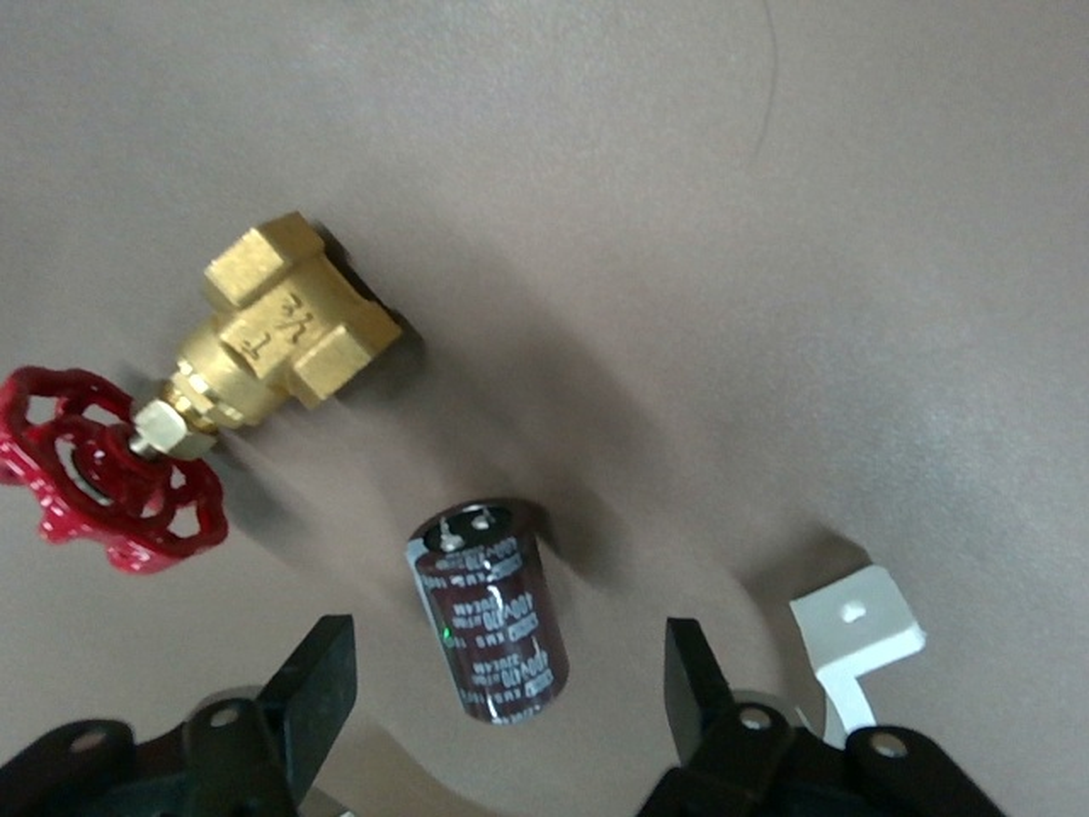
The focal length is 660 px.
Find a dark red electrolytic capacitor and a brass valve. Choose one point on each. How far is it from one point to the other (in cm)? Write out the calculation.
Dark red electrolytic capacitor: pixel (490, 615), depth ~ 14.7 cm
Brass valve: pixel (291, 332), depth ~ 13.1 cm
Difference in the image plane ~ 7.2 cm
Depth difference = 14.7 - 13.1 = 1.6 cm
Straight-line distance = sqrt(difference in the image plane**2 + depth difference**2) = sqrt(7.2**2 + 1.6**2) = 7.4 cm
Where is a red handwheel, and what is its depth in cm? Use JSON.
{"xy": [102, 485], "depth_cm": 13.1}
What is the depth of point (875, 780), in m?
0.094
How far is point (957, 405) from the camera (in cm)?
15.3
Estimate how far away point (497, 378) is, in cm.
15.7
